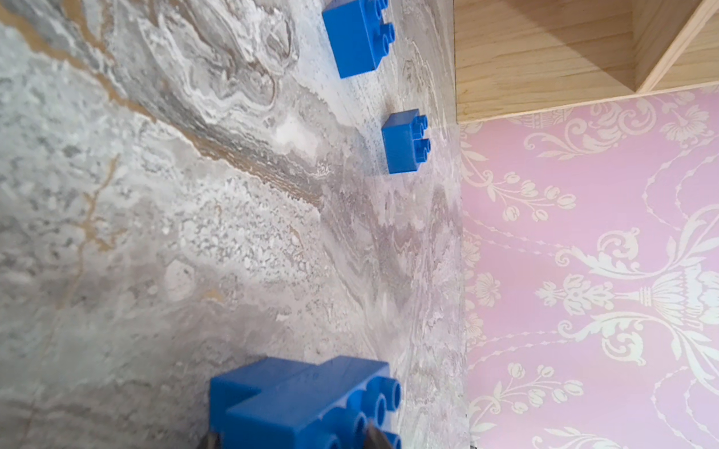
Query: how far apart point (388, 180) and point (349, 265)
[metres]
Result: 0.090 m.
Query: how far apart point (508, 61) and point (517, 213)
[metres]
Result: 0.221 m.
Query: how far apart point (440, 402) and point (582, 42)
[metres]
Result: 0.457 m.
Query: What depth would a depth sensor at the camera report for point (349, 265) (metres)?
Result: 0.205 m.
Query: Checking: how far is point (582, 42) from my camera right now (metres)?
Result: 0.550 m.
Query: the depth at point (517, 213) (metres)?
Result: 0.673 m.
